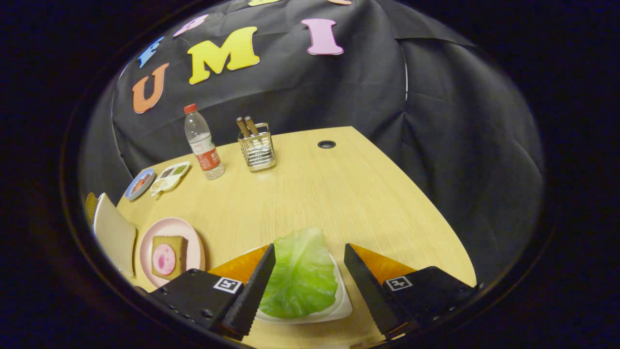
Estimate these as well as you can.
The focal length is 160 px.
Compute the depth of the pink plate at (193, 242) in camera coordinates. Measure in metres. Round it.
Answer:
0.18 metres
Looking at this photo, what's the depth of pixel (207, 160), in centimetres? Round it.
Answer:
33 centimetres
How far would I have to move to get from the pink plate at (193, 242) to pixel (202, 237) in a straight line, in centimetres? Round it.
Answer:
3 centimetres
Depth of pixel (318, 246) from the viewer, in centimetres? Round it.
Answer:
19 centimetres
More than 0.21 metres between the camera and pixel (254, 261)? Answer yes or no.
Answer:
No
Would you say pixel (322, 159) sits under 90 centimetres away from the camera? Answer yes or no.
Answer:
Yes
